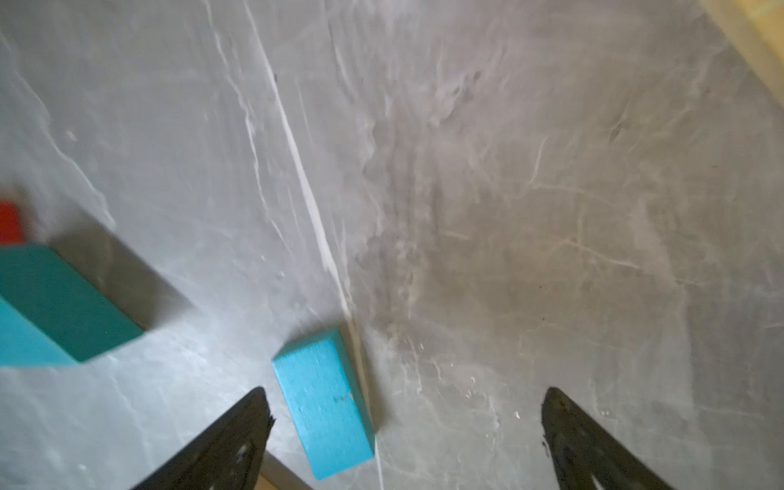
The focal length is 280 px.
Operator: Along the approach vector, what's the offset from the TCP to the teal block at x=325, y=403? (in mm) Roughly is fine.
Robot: 21mm
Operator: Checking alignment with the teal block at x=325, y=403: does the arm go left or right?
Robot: left
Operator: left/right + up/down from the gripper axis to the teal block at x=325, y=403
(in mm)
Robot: left by 33mm, then down by 32mm
